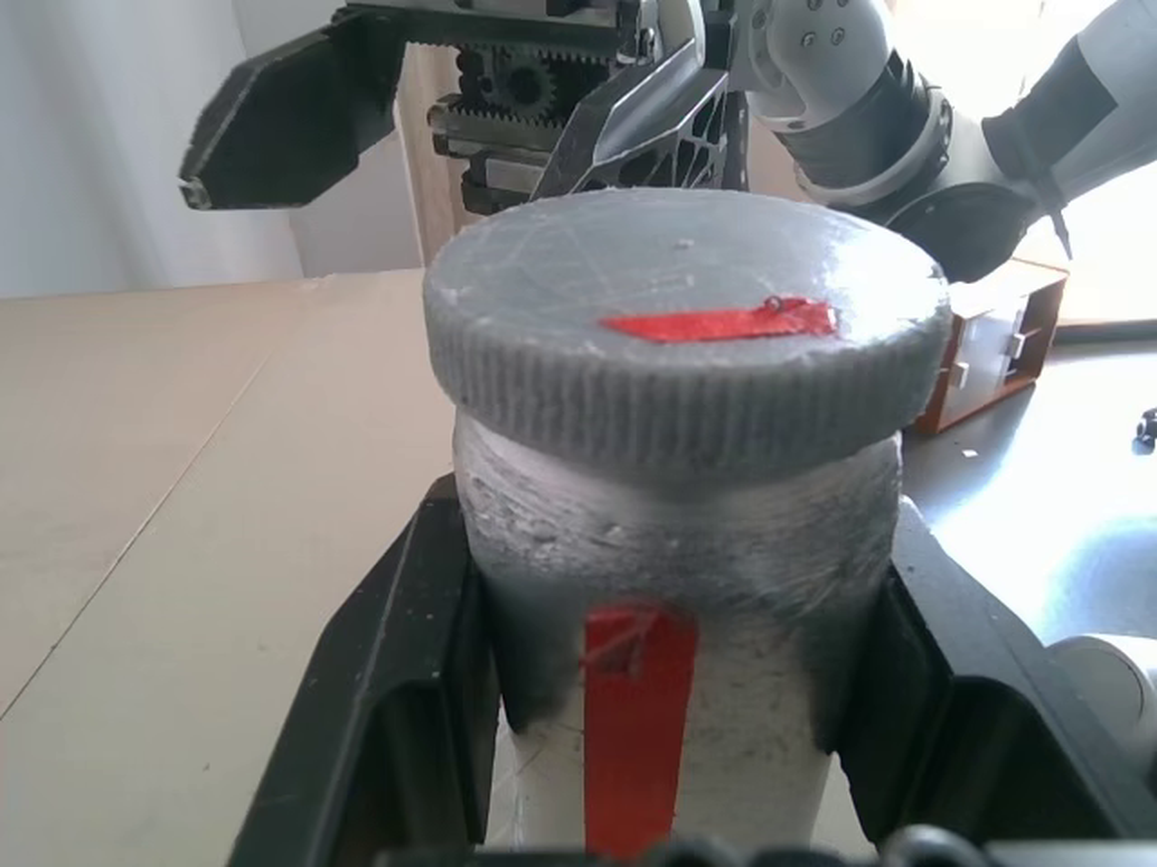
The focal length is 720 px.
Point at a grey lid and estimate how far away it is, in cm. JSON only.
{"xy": [687, 342], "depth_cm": 5.5}
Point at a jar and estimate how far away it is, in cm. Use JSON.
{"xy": [680, 596], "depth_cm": 6.0}
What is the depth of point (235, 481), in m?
0.40
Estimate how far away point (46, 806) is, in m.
0.24
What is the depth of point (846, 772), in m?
0.08
